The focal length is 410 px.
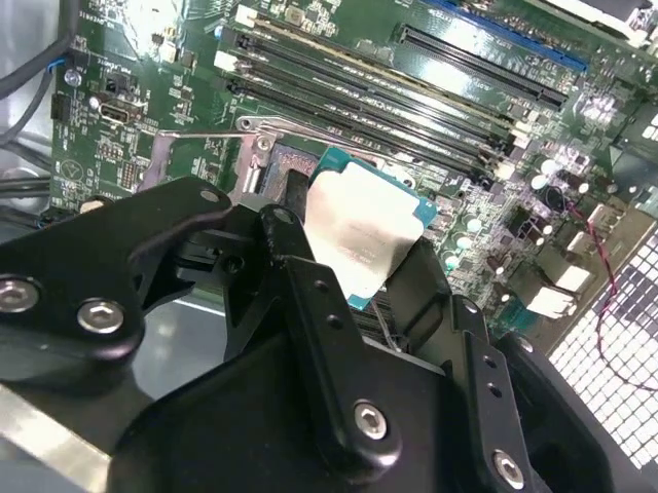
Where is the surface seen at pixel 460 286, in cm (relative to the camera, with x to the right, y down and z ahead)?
(8.7, 2.7, 26.6)

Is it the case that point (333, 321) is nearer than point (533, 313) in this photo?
Yes

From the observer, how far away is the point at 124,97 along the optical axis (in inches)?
8.20

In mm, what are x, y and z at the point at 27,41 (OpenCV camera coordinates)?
(-154, -104, 207)

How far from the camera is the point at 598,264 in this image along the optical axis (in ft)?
0.751

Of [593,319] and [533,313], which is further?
[533,313]

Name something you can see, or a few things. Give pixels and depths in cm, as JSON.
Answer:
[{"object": "cpu", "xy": [362, 229], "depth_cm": 14.3}]

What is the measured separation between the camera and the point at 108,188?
0.233 m

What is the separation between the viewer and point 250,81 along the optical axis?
0.664 ft

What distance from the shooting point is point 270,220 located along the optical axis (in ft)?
0.353

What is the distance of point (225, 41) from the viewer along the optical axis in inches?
7.11

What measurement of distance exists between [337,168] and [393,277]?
0.046 m

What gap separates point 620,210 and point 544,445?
0.601 feet

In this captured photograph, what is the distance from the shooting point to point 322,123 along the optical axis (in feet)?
0.702

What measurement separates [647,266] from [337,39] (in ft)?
0.627

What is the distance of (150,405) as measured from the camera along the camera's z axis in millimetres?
61

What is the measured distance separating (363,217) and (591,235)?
0.165 meters

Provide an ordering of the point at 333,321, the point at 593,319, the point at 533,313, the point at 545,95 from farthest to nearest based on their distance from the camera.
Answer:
the point at 533,313 > the point at 593,319 > the point at 545,95 > the point at 333,321
